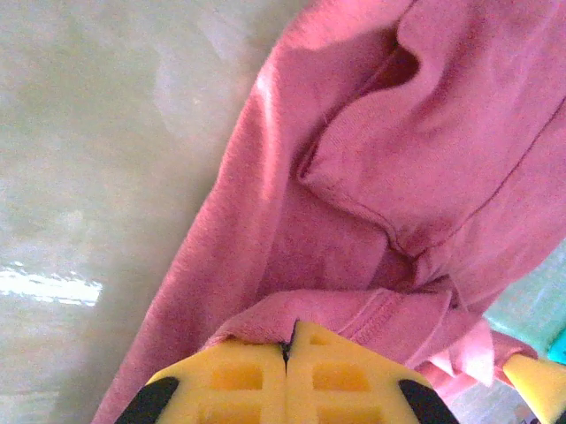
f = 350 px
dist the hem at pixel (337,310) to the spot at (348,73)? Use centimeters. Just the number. 9.0
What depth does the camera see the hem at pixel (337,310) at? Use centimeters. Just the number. 14.0
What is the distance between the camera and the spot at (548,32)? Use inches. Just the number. 5.8
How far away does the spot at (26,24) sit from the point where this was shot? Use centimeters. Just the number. 7.6
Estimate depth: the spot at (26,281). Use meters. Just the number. 0.101
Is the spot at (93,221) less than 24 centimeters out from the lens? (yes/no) yes
